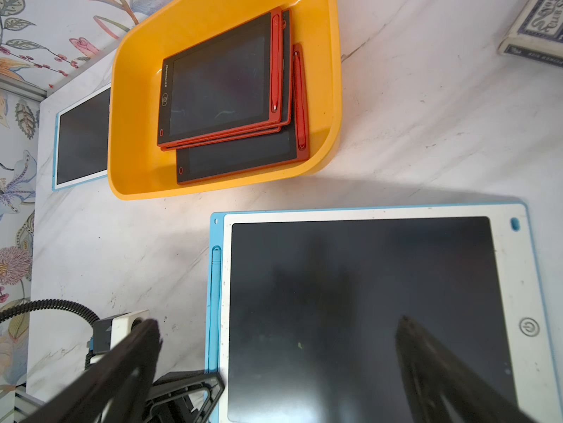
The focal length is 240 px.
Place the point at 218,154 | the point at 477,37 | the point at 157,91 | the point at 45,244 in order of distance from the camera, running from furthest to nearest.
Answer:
the point at 45,244, the point at 157,91, the point at 218,154, the point at 477,37

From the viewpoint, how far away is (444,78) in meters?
0.237

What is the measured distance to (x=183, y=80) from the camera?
0.359 metres

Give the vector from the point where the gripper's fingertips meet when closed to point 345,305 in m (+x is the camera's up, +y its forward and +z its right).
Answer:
(-0.027, 0.110, 0.057)

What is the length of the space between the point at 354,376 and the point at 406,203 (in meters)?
0.157

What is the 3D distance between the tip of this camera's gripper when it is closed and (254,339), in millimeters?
143

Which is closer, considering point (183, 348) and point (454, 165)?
point (454, 165)

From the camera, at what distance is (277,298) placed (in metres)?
0.221

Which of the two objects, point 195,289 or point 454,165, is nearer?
point 454,165

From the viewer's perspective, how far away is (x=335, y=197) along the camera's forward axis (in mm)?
277

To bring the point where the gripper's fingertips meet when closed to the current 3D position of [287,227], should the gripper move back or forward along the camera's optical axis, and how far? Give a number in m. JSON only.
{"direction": "forward", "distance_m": 0.129}

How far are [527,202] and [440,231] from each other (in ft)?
0.282

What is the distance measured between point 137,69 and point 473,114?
466 millimetres

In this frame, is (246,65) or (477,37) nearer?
(477,37)

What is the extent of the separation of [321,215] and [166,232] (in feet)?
0.936

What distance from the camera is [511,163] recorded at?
21.4cm

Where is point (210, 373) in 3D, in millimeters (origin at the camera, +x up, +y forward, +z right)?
(-144, 229, -69)

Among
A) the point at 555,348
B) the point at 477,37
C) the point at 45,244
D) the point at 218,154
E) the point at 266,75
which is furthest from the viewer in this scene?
the point at 45,244

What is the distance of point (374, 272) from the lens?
204 millimetres

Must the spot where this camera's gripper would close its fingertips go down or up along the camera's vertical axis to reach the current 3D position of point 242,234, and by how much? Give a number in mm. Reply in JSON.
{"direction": "up", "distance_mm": 27}

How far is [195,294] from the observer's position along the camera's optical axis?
35.5 cm

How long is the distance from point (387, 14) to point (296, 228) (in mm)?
245

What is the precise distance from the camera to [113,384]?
6.9 cm

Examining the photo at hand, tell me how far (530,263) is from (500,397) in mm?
182

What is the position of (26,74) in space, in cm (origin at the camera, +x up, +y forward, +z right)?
(33.6, 58.6, -67.4)

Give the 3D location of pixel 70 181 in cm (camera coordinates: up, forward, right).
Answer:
(6.4, 52.4, -48.6)

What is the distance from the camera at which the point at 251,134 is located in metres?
0.312
